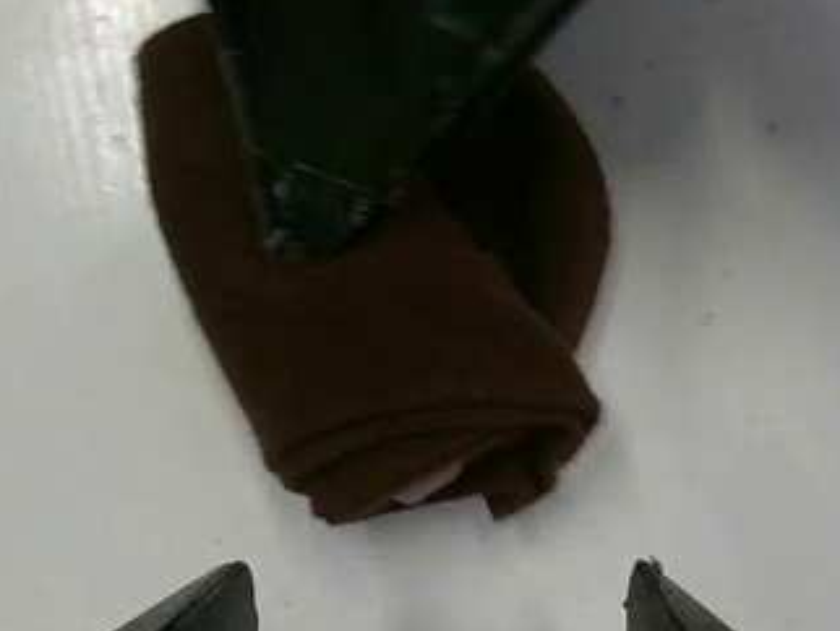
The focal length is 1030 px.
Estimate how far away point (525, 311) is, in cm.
18.3
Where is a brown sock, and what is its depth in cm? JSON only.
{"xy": [403, 368], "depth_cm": 17.3}
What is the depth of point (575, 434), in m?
0.188
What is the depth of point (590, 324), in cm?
21.0
